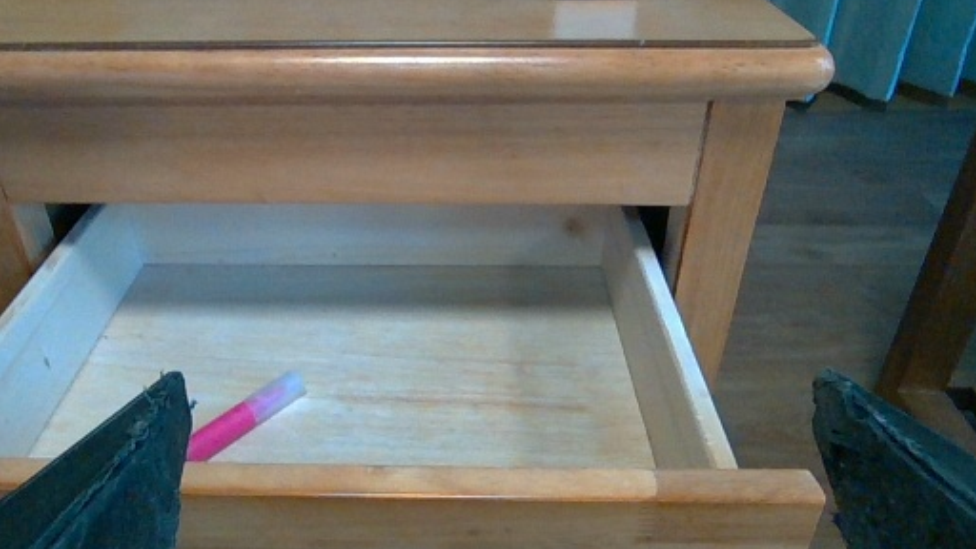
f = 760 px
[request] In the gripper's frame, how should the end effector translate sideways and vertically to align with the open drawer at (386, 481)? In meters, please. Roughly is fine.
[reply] 0.02 meters left; 0.13 meters down
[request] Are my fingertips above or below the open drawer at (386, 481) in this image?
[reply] above
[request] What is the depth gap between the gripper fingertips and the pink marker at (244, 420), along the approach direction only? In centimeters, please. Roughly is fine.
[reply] around 22 centimeters
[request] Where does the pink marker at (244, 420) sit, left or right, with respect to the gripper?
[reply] left
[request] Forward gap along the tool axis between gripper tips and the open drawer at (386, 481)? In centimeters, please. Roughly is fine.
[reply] around 10 centimeters
